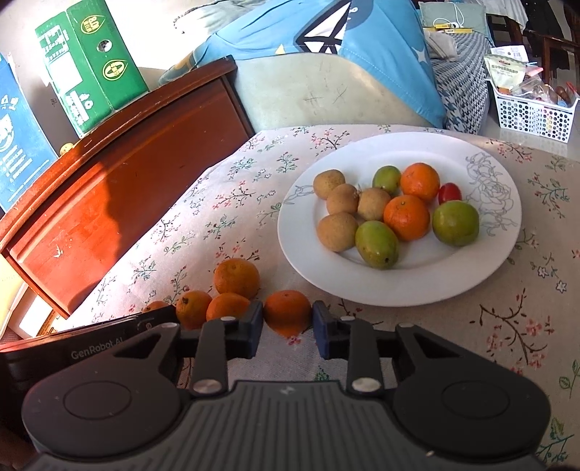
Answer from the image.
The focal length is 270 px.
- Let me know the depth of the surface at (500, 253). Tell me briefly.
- Relative to the camera, the surface at (500, 253) sits at a depth of 127 mm.
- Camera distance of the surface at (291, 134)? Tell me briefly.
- Relative to the camera, the surface at (291, 134) sits at a depth of 383 mm.
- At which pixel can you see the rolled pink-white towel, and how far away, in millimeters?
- I don't see a rolled pink-white towel.
